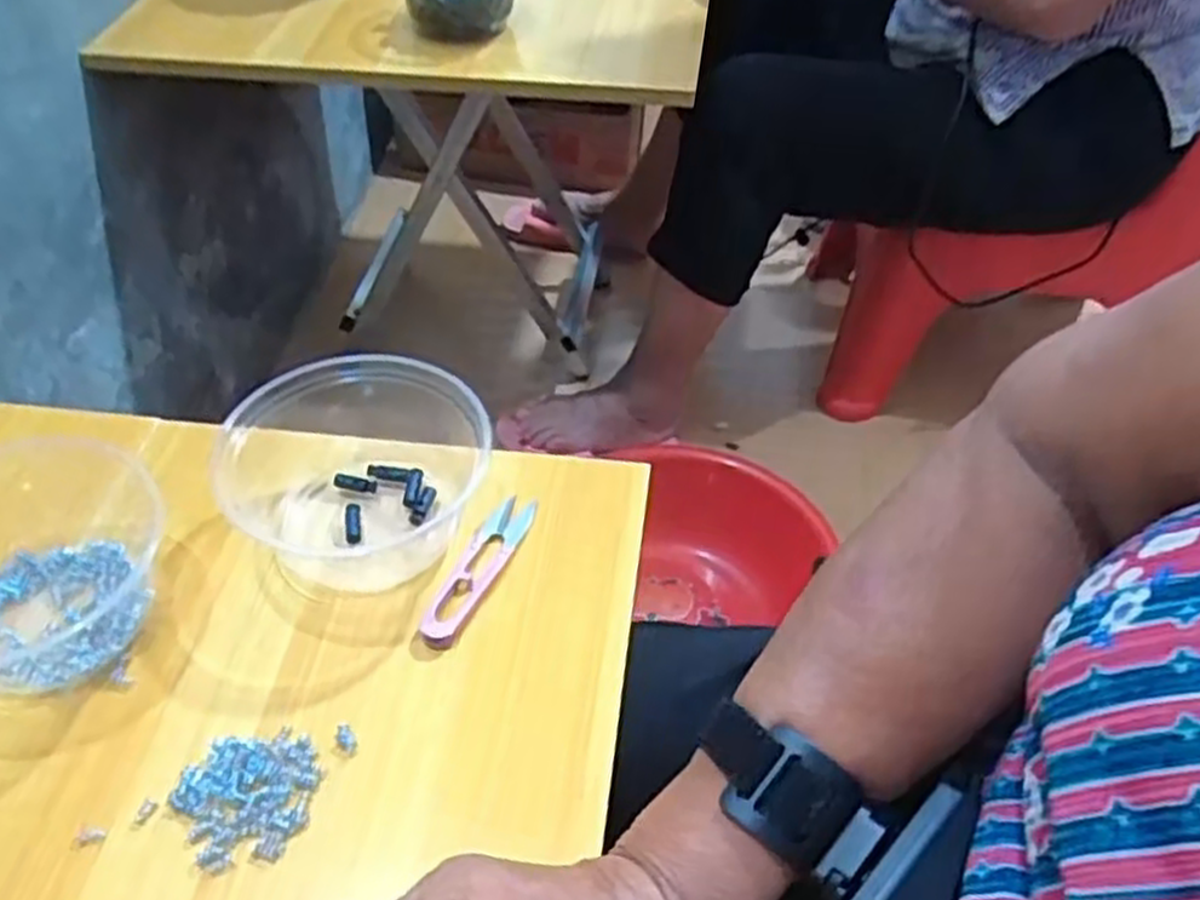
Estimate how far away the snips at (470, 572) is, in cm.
48.5
